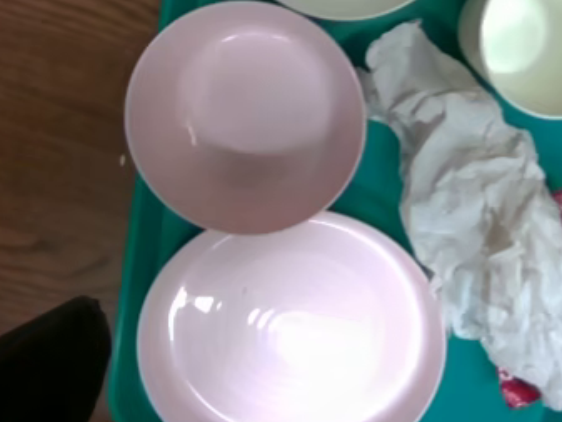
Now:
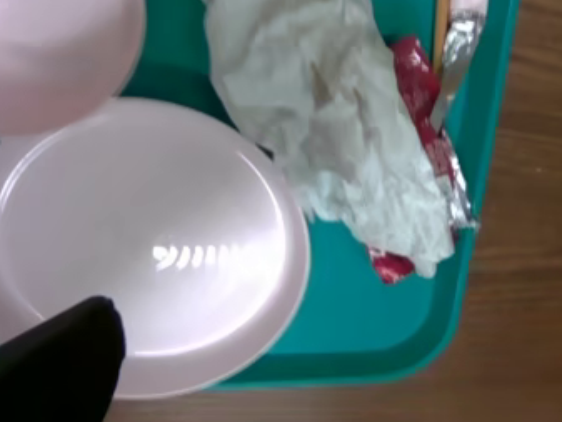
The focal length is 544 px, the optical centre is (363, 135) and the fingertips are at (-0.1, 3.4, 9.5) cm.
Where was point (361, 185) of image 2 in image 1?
[509, 316]
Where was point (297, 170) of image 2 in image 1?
[448, 292]
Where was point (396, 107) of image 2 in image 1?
[561, 256]
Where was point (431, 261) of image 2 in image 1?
out of view
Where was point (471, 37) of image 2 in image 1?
out of view
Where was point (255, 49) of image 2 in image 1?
[442, 186]
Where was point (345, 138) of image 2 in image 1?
[509, 275]
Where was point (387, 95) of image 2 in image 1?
[554, 244]
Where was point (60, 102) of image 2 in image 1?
[267, 207]
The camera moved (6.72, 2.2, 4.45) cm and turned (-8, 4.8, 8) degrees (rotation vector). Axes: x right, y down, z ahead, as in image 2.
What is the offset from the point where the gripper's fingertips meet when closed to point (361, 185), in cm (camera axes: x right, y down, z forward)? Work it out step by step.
Same point in image 1: (509, 316)
Lens distortion: small
With the camera's turn undone = (509, 316) rotated by (8, -4.8, -8) degrees = (475, 215)
Parallax in x = 475 − 361 = 114 px
Pixels from centre = 475 − 363 = 112 px
Depth = (focal length × move right − pixels from centre × move ahead) / parallax = (544 × 6.72 − 112 × 4.45) / 114 = (3655.68 − 498.4) / 114 = 3157.28 / 114 = 27.7 cm
Right of the camera = (x − centre x) × depth / focal length = (361 − 363) × 27.7 / 544 = -0.1 cm
Down from the camera = (y − centre y) × depth / focal length = (185 − 135) × 27.7 / 544 = 2.5 cm
From the fingertips = (right, down, depth) − fingertips = (-0.1, 2.5, 27.7) − (-0.1, 3.4, 9.5) = (0.0, -0.9, 18.2) cm
Between the fingers? no
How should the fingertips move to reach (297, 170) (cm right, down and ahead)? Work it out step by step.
Same point in image 1: (448, 292)
Lens distortion: small
With the camera's turn undone = (448, 292) rotated by (8, -4.8, -8) degrees = (415, 202)
Parallax in x = 415 − 297 = 118 px
Pixels from centre = 415 − 363 = 52 px
Depth = (focal length × move right − pixels from centre × move ahead) / parallax = (544 × 6.72 − 52 × 4.45) / 118 = (3655.68 − 231.4) / 118 = 3424.28 / 118 = 29.0 cm
Right of the camera = (x − centre x) × depth / focal length = (297 − 363) × 29.0 / 544 = -3.5 cm
Down from the camera = (y − centre y) × depth / focal length = (170 − 135) × 29.0 / 544 = 1.9 cm
From the fingertips = (right, down, depth) − fingertips = (-3.5, 1.9, 29.0) − (-0.1, 3.4, 9.5) = (-3.4, -1.5, 19.5) cm
Between the fingers? no
